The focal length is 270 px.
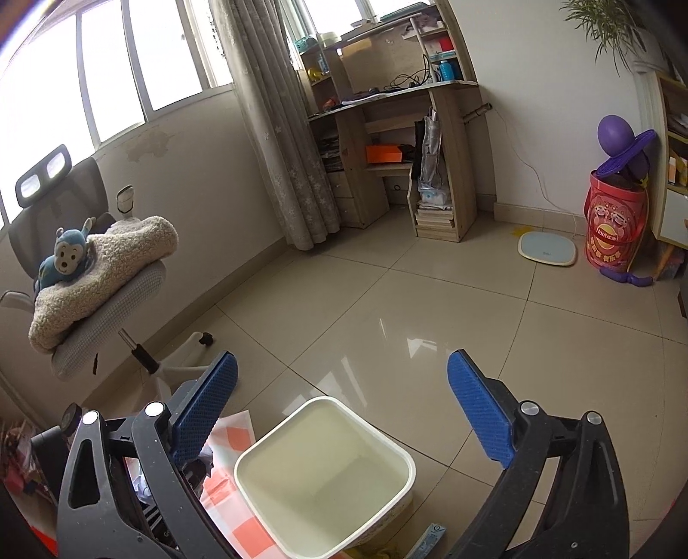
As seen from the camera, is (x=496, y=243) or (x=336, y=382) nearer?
(x=336, y=382)

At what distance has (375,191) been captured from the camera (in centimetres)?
156.8

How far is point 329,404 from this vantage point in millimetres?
407

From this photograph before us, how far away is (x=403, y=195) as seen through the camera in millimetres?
1667

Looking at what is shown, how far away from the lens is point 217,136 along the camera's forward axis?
46.41 inches

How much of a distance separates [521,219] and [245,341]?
4.654 ft

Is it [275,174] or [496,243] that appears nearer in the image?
[496,243]

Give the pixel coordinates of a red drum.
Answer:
(615, 227)

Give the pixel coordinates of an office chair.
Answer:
[111, 304]

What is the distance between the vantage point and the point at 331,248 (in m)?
1.48

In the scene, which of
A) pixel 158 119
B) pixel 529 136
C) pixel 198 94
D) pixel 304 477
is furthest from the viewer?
pixel 198 94

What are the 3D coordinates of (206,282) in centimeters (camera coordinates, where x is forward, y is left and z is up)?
(134.1, 76.9, -0.8)

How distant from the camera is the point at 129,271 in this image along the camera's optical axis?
1.665ft

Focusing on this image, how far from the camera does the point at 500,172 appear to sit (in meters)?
1.04

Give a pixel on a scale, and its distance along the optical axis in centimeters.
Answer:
[546,249], 88.4 centimeters

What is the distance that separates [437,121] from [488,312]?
0.73m

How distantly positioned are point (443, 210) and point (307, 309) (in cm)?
75.7

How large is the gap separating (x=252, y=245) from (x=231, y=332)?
583 millimetres

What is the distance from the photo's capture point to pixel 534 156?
34.07 inches

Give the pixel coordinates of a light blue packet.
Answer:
(430, 540)

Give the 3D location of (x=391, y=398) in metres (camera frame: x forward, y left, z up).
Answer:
(0.661, -0.129, -0.318)
